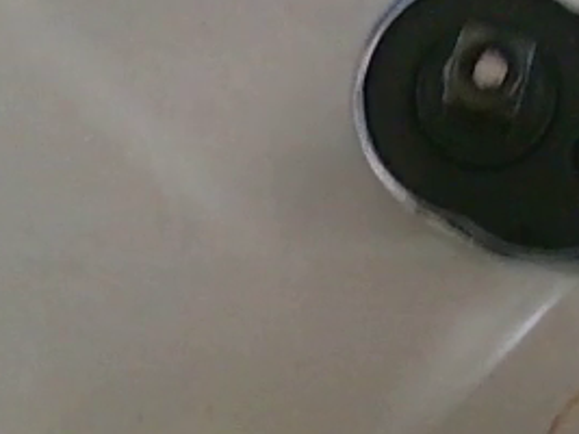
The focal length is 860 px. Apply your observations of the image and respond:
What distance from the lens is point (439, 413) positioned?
0.306ft

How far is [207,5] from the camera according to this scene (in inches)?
3.77

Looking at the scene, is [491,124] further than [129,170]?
No

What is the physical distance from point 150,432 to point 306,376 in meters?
0.019

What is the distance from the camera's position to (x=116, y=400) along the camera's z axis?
0.321 feet

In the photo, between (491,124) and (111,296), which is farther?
(111,296)

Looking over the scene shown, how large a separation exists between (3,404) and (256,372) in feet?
0.096

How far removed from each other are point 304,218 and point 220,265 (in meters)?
0.011

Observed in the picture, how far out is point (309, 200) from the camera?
0.095 meters

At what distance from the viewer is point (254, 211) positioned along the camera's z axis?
0.313ft

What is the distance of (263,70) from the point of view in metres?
0.095

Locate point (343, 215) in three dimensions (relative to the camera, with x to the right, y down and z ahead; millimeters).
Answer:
(6, 0, 94)

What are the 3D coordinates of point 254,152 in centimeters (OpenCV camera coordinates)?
(-0.4, -0.7, 9.5)

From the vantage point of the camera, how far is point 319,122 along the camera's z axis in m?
0.094

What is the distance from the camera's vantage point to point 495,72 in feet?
0.244

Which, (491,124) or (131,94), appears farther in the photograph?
(131,94)

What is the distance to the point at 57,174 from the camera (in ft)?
0.322

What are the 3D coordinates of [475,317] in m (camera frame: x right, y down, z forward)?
(0.021, 0.011, 0.093)

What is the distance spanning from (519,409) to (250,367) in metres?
0.031

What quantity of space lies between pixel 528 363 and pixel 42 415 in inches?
2.18
